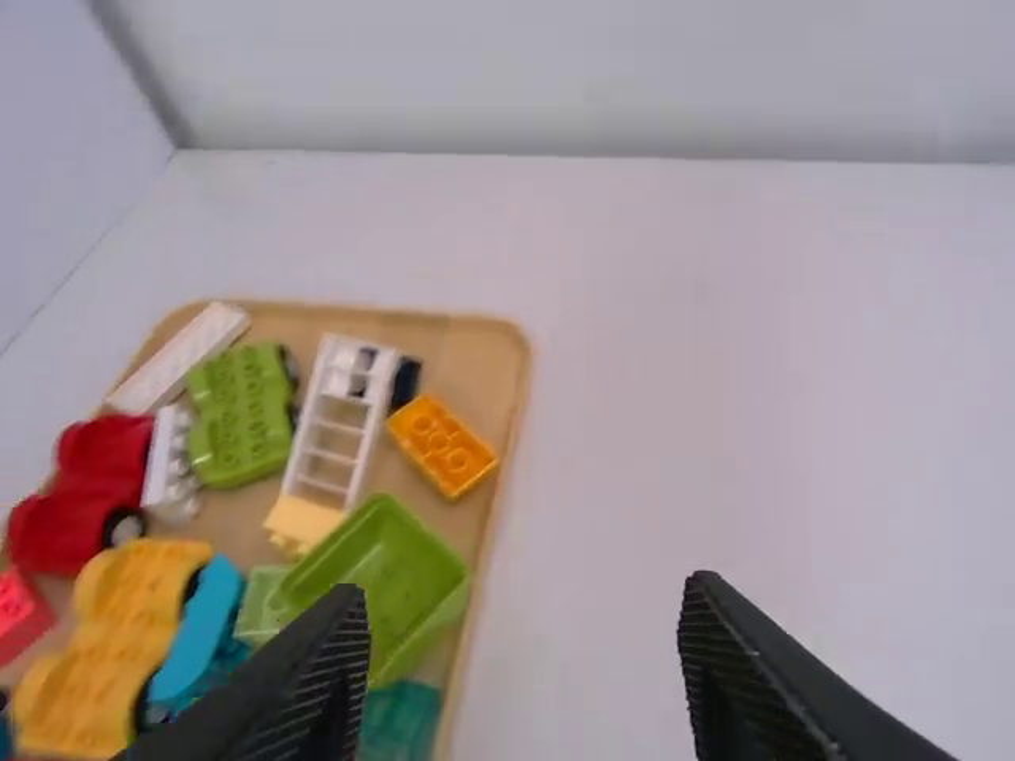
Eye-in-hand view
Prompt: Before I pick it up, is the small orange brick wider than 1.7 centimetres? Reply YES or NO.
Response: YES

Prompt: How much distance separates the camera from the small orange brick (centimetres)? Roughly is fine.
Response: 34 centimetres

